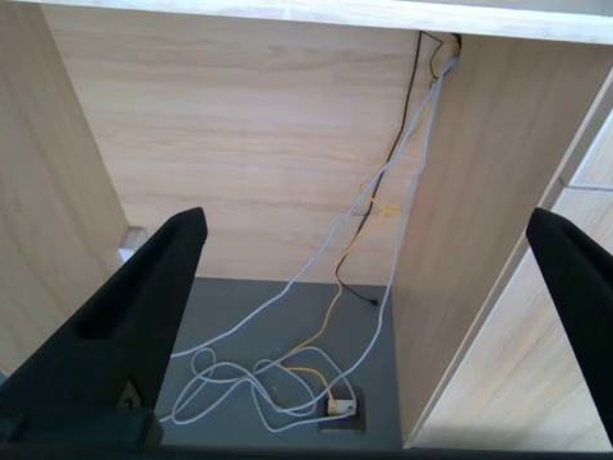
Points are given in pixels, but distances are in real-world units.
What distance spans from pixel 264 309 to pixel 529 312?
81.6 centimetres

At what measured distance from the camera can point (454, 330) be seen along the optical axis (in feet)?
2.156

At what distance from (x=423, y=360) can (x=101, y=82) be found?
0.837m

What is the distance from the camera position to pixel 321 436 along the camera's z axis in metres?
1.016

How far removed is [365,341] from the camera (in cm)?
115.5

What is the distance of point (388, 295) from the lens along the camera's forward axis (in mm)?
1240

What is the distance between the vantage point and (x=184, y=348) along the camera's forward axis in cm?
117.5

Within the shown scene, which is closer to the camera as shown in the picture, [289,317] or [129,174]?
[129,174]

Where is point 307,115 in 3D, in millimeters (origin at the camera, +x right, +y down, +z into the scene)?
(4, -232, 911)

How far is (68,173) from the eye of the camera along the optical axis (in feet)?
3.034

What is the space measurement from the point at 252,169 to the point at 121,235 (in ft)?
1.273

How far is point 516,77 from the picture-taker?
497 mm

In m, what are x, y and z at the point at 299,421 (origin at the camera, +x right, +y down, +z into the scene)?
(-0.014, 0.456, 1.038)

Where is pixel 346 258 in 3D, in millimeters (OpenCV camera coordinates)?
(113, 82, 1195)

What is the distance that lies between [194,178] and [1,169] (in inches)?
14.77

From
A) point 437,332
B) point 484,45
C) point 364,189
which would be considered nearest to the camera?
point 484,45

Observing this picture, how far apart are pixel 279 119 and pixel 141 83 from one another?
0.276 meters

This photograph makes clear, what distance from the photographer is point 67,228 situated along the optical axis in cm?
92.8

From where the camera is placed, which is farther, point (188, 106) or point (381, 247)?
point (381, 247)

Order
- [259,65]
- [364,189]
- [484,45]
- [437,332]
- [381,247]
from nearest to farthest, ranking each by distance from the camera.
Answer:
[484,45] → [437,332] → [259,65] → [364,189] → [381,247]

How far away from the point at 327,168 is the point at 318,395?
54.6 centimetres

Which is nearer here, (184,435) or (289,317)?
(184,435)

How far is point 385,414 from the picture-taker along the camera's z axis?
104.1 cm
